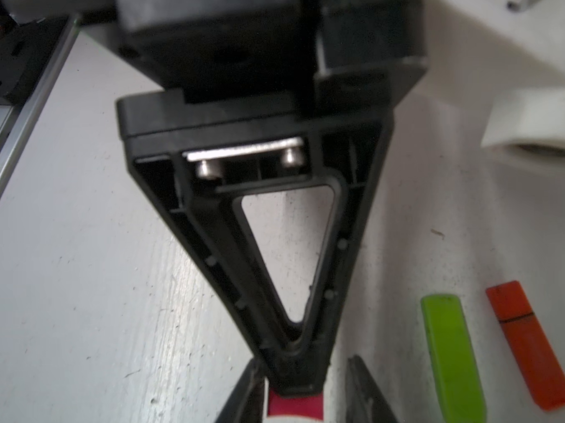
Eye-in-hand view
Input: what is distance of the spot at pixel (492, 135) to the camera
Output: 8.0 centimetres
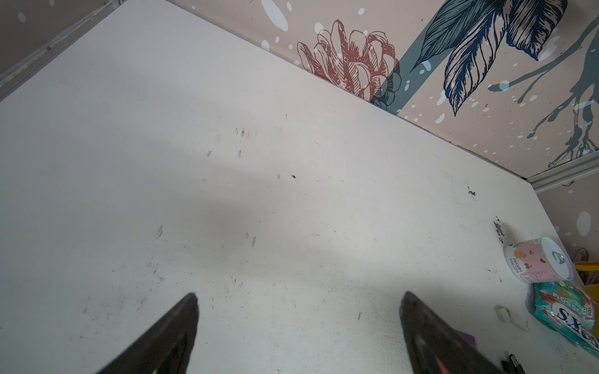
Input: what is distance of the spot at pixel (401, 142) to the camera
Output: 47.8 centimetres
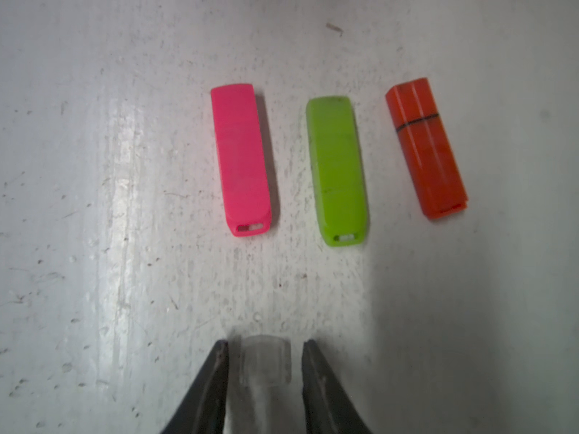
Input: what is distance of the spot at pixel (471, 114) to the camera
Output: 12.1 centimetres
